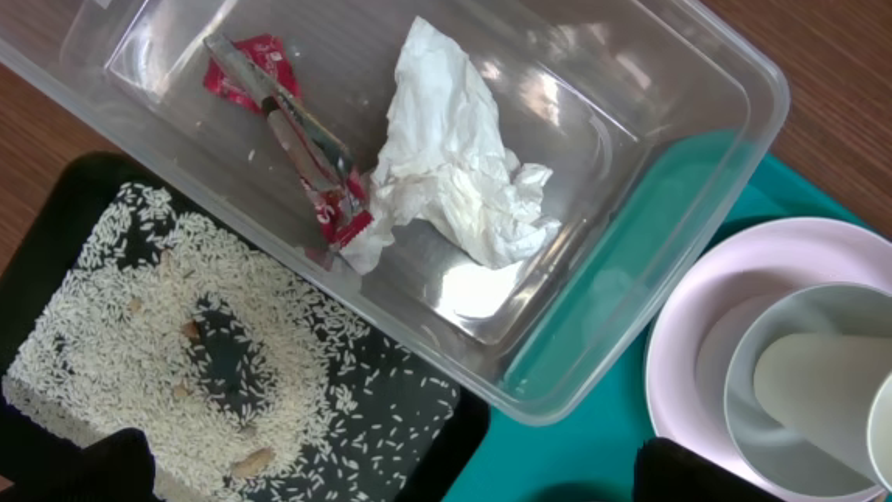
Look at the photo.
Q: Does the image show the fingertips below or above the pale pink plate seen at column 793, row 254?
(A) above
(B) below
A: B
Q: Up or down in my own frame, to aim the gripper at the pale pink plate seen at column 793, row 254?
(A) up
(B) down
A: B
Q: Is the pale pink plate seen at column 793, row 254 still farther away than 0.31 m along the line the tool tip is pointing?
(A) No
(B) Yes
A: A
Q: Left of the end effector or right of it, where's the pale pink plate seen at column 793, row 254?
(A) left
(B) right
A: B
